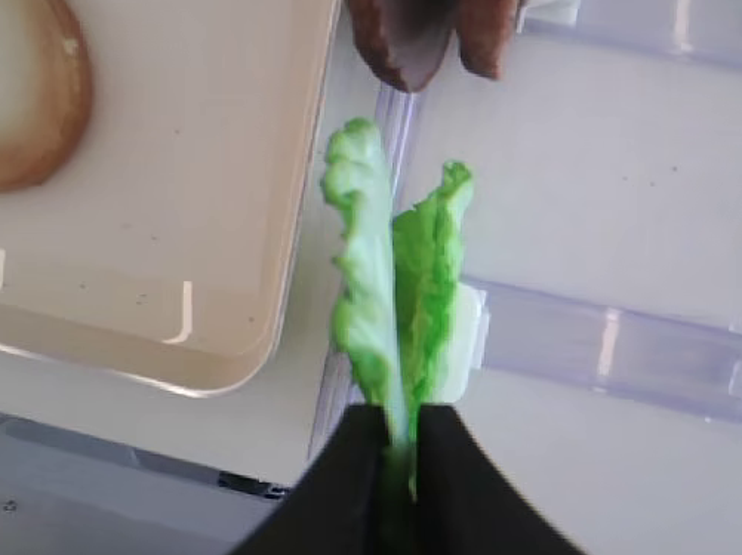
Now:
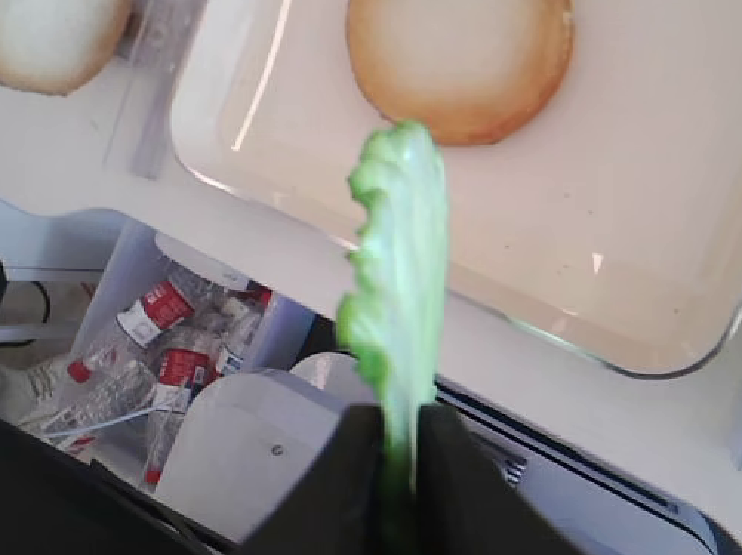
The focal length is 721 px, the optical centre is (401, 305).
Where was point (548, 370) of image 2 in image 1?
[153, 401]
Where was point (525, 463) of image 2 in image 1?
hidden
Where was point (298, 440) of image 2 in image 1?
[29, 491]
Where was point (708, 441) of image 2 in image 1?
[307, 435]
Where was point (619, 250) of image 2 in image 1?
[188, 272]
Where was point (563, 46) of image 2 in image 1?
[72, 78]
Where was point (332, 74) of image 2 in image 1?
out of view
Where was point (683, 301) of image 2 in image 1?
[255, 309]
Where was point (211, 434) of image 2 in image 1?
out of view
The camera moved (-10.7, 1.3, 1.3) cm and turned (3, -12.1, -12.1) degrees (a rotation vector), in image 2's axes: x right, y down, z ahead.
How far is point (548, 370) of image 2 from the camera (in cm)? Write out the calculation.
In image 1: (153, 401)
Lens distortion: small
Corrected for the turn = (153, 401) rotated by (-3, 12.1, 12.1) degrees = (294, 397)
Shift in x = 294 - 548 = -254 px
Pixels from centre = 294 - 401 = -107 px
Depth = (focal length * move right - pixels from centre * move ahead) / shift = (721 * (-10.7) - (-107) * 1.3) / (-254) = (-7714.7 - (-139.1)) / (-254) = -7575.6 / (-254) = 29.8 cm
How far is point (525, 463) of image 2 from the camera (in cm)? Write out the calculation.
In image 1: hidden, so can't triangulate
Depth by eye ~ 73.8 cm
